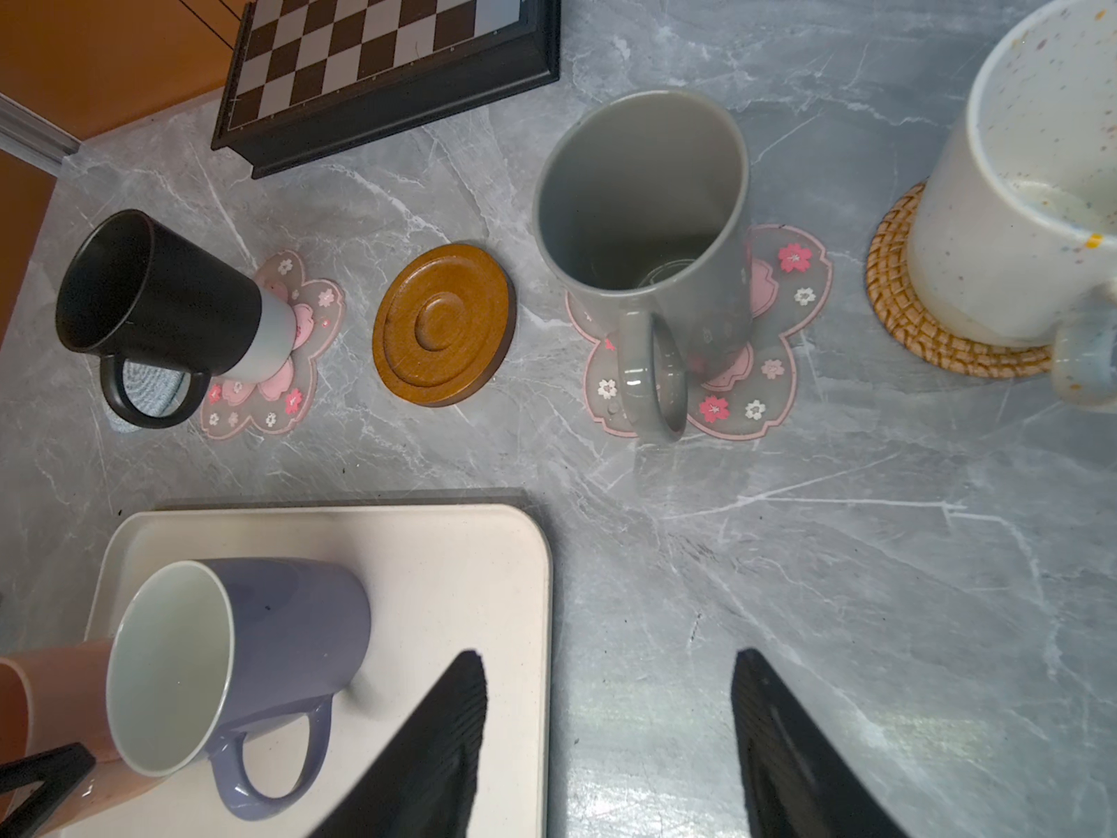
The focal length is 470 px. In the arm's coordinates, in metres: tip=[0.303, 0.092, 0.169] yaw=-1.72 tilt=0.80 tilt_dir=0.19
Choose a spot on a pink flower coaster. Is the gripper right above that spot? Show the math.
Pink flower coaster: pixel (742, 403)
Spot straight below the gripper: (704, 598)
Error right in the image ≈ 0.026 m
Error up in the image ≈ 0.093 m
Image right, in the arm's axes = (cos(yaw), sin(yaw)) = (cos(-1.72), sin(-1.72)) = (-0.149, -0.989)
Image up, in the arm's axes = (-sin(yaw), cos(yaw)) = (0.989, -0.149)
Move = error right × image right + error up × image up = 0.026 × (-0.149, -0.989) + 0.093 × (0.989, -0.149) = (0.088, -0.040) m
New position = tip + move = (0.303, 0.092) + (0.088, -0.040) = (0.391, 0.052) m
Length of the move = √(0.088² + (-0.040)²) = 0.097 m
Lined up (within 0.02 m)? 0.097 ≥ 0.02, so no
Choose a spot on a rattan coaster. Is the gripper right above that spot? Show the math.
Rattan coaster: pixel (960, 356)
Spot straight below the gripper: (704, 598)
Error right in the image ≈ 0.128 m
Error up in the image ≈ 0.104 m
Image right, in the arm's axes = (cos(yaw), sin(yaw)) = (cos(-1.72), sin(-1.72)) = (-0.149, -0.989)
Image up, in the arm's axes = (-sin(yaw), cos(yaw)) = (0.989, -0.149)
Move = error right × image right + error up × image up = 0.128 × (-0.149, -0.989) + 0.104 × (0.989, -0.149) = (0.084, -0.142) m
New position = tip + move = (0.303, 0.092) + (0.084, -0.142) = (0.387, -0.050) m
Length of the move = √(0.084² + (-0.142)²) = 0.165 m
Lined up (within 0.02 m)? 0.165 ≥ 0.02, so no
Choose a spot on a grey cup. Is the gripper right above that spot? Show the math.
Grey cup: pixel (644, 181)
Spot straight below the gripper: (704, 598)
Error right in the image ≈ -0.005 m
Error up in the image ≈ 0.172 m
Image right, in the arm's axes = (cos(yaw), sin(yaw)) = (cos(-1.72), sin(-1.72)) = (-0.149, -0.989)
Image up, in the arm's axes = (-sin(yaw), cos(yaw)) = (0.989, -0.149)
Move = error right × image right + error up × image up = -0.005 × (-0.149, -0.989) + 0.172 × (0.989, -0.149) = (0.171, -0.021) m
New position = tip + move = (0.303, 0.092) + (0.171, -0.021) = (0.474, 0.071) m
Length of the move = √(0.171² + (-0.021)²) = 0.172 m
Lined up (within 0.02 m)? 0.172 ≥ 0.02, so no
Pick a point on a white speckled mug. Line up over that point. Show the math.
White speckled mug: pixel (1114, 167)
Spot straight below the gripper: (704, 598)
Error right in the image ≈ 0.184 m
Error up in the image ≈ 0.163 m
Image right, in the arm's axes = (cos(yaw), sin(yaw)) = (cos(-1.72), sin(-1.72)) = (-0.149, -0.989)
Image up, in the arm's axes = (-sin(yaw), cos(yaw)) = (0.989, -0.149)
Move = error right × image right + error up × image up = 0.184 × (-0.149, -0.989) + 0.163 × (0.989, -0.149) = (0.134, -0.206) m
New position = tip + move = (0.303, 0.092) + (0.134, -0.206) = (0.437, -0.114) m
Length of the move = √(0.134² + (-0.206)²) = 0.246 m
Lined up already (within 0.02 m)? 0.246 ≥ 0.02, so no
